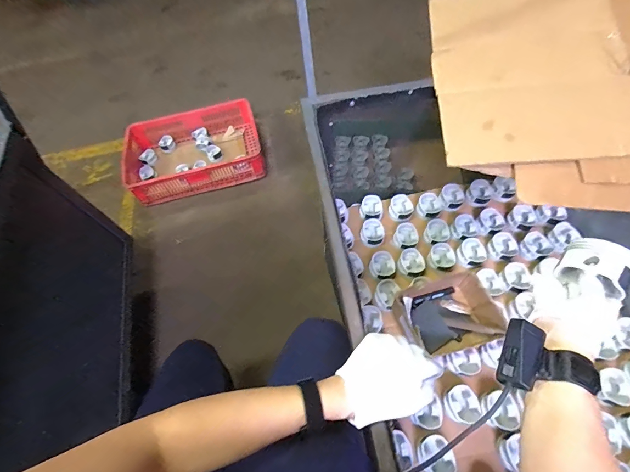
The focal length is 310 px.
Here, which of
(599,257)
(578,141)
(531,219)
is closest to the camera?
(599,257)

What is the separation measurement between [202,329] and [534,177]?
1.220m

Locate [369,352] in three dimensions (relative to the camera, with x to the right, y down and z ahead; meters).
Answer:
(0.073, 0.155, 0.409)

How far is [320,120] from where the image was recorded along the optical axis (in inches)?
28.82

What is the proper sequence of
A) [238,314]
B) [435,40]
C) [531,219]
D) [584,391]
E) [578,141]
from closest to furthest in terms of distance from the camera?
[584,391] < [578,141] < [435,40] < [531,219] < [238,314]

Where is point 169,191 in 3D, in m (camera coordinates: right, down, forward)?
(-0.644, -0.195, 1.355)

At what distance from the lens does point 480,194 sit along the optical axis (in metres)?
0.983

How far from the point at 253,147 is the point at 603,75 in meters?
1.288

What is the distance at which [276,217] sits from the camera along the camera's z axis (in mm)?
1373

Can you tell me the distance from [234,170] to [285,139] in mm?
402

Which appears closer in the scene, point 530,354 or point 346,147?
point 530,354

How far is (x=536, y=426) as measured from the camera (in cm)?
30.6

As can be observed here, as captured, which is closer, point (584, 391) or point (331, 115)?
point (584, 391)

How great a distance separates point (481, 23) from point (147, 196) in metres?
1.306

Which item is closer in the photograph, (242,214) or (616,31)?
(616,31)

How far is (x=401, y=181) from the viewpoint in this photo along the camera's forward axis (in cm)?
134.7

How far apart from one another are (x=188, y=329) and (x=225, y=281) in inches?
9.37

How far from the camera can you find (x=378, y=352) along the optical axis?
0.404m

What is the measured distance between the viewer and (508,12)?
0.706m

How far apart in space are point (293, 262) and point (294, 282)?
0.092m

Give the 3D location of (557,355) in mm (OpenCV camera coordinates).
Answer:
(265, 131, 334)

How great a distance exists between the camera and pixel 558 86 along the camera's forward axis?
2.073ft

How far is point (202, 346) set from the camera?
0.722 meters
